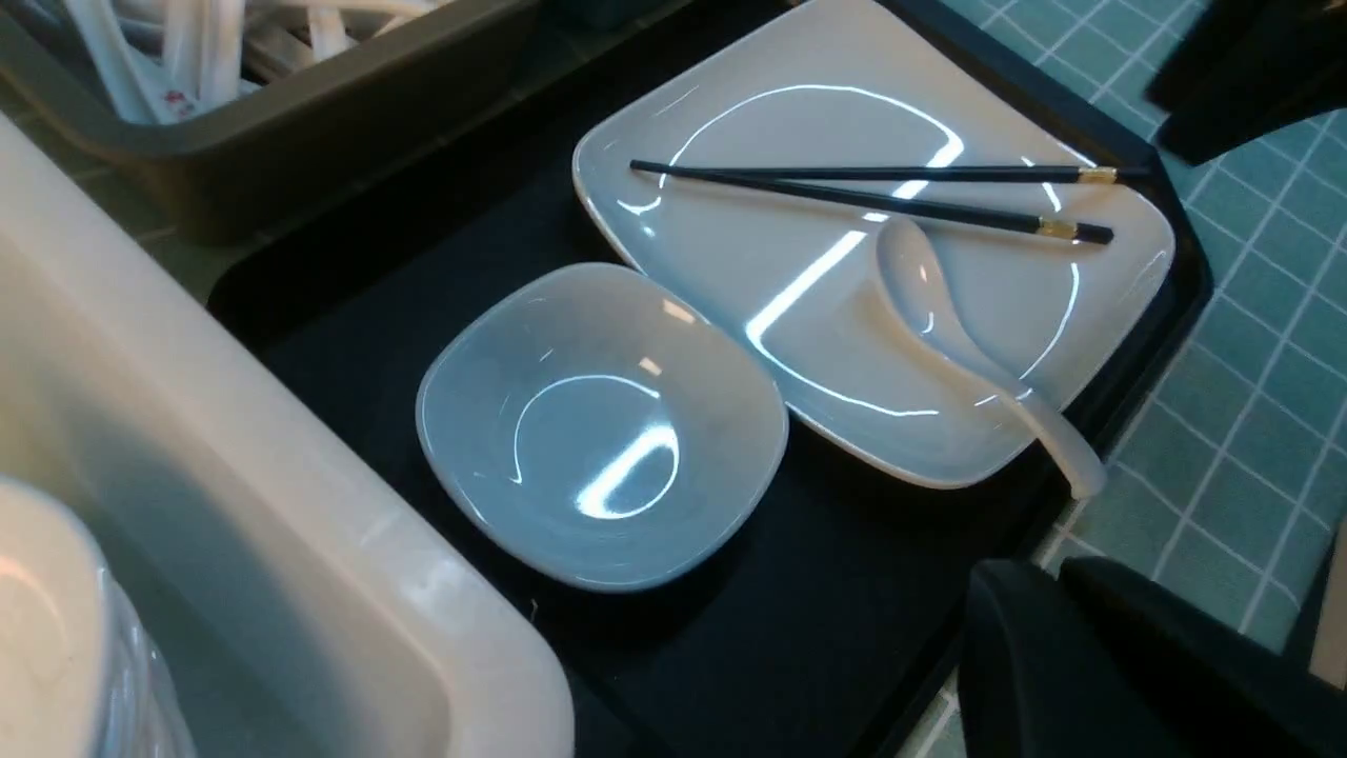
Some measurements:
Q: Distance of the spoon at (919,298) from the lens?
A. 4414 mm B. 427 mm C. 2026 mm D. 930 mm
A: B. 427 mm
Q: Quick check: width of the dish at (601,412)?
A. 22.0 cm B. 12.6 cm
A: B. 12.6 cm
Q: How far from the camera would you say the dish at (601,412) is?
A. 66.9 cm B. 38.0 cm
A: B. 38.0 cm
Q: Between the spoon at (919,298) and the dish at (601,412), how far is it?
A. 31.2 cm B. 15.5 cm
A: B. 15.5 cm
